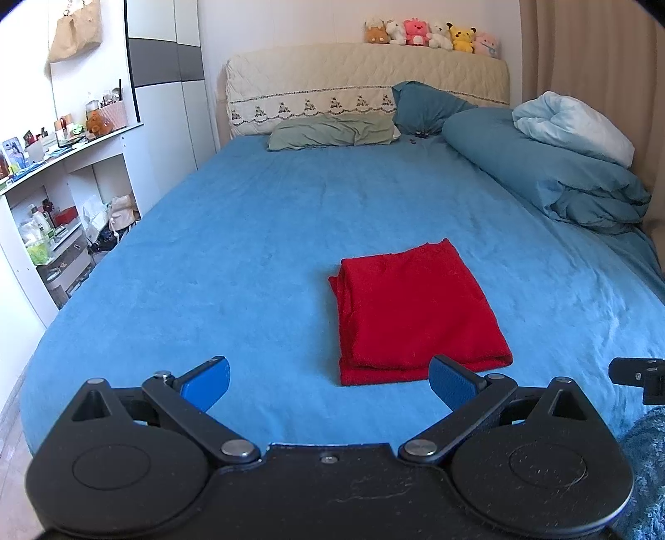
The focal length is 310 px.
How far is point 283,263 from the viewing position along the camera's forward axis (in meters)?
0.568

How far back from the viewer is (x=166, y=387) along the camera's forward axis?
0.284 ft

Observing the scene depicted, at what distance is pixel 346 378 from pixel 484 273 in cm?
33.3

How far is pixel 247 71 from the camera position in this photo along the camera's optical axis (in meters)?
1.445

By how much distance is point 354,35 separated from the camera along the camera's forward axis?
1361 mm

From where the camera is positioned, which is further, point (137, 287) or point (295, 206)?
point (295, 206)

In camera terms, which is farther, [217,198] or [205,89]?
[205,89]

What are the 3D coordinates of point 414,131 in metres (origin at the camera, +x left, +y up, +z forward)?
(-0.451, 0.866, 1.466)

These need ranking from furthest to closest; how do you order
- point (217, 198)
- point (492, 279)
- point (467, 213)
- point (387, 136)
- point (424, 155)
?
1. point (387, 136)
2. point (424, 155)
3. point (217, 198)
4. point (467, 213)
5. point (492, 279)

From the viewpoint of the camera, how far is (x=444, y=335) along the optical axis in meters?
0.339

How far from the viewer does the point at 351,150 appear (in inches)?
49.56

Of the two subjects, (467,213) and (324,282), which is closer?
(324,282)

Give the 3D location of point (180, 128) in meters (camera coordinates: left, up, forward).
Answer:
(0.768, 0.823, 1.270)

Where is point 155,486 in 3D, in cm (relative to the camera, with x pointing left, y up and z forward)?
(3.4, -3.8, 4.4)

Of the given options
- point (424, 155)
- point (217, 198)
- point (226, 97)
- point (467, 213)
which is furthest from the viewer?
point (226, 97)

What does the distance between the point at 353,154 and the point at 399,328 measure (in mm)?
1038

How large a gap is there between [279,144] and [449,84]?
107.8 cm

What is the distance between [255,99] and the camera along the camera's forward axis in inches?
60.41

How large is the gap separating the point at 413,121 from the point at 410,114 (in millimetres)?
49

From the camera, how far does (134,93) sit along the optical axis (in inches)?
33.94

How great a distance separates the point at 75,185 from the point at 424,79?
1.874m

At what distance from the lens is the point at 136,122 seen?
91.3 cm

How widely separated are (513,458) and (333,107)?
1856mm
